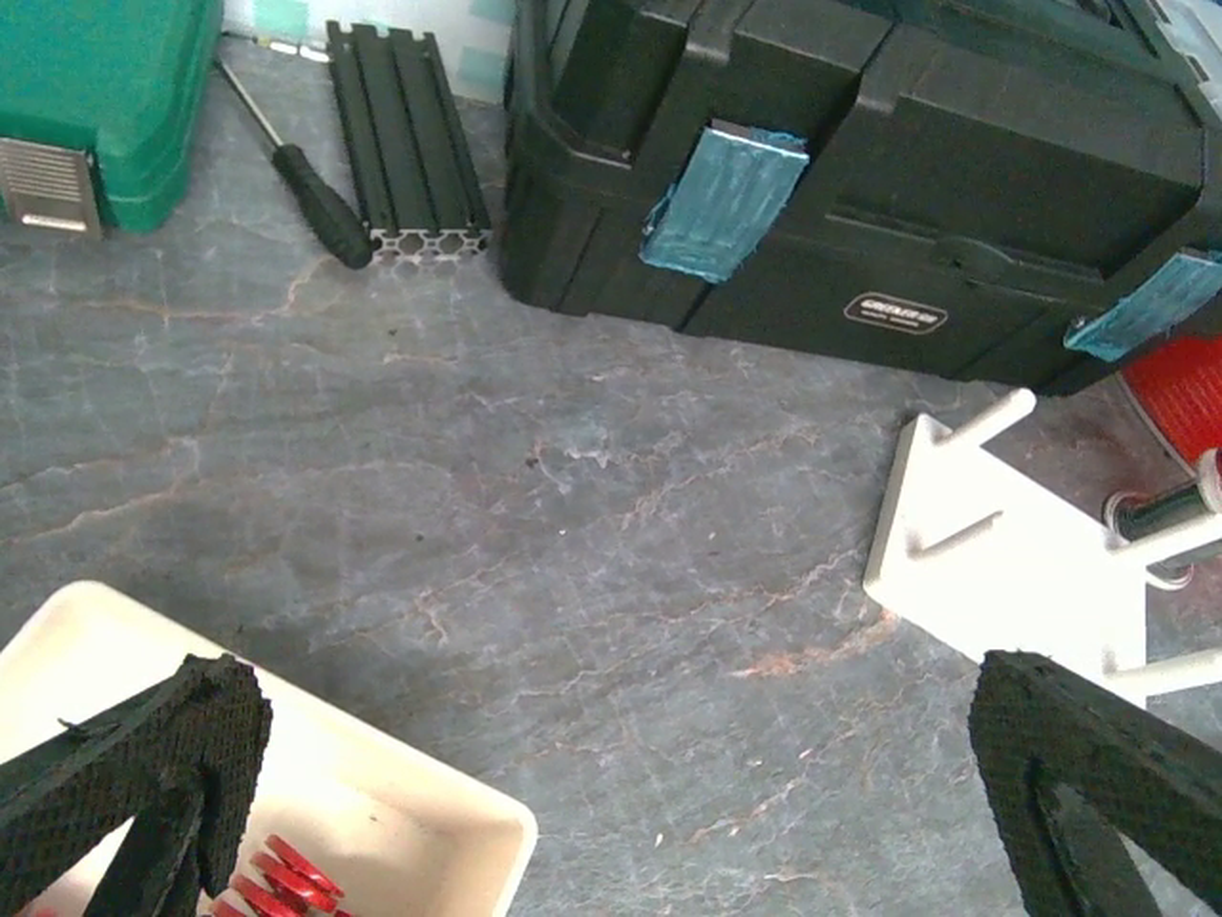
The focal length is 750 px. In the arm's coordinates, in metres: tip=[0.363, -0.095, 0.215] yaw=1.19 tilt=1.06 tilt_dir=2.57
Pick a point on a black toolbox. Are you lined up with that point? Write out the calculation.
Black toolbox: pixel (1016, 153)
Spot straight below the gripper: (451, 864)
Gap right in the image ≈ 0.182 m
Gap up in the image ≈ 0.255 m
Image right, in the arm's axes = (cos(yaw), sin(yaw)) = (cos(1.19), sin(1.19)) = (0.372, 0.928)
Image up, in the arm's axes = (-sin(yaw), cos(yaw)) = (-0.928, 0.372)
Move = gap right × image right + gap up × image up = 0.182 × (0.372, 0.928) + 0.255 × (-0.928, 0.372) = (-0.169, 0.264) m
Target = tip + move = (0.363, -0.095) + (-0.169, 0.264) = (0.194, 0.169) m
Distance to move = √((-0.169)² + 0.264²) = 0.313 m
Lined up (within 0.02 m)? 0.313 ≥ 0.02, so no
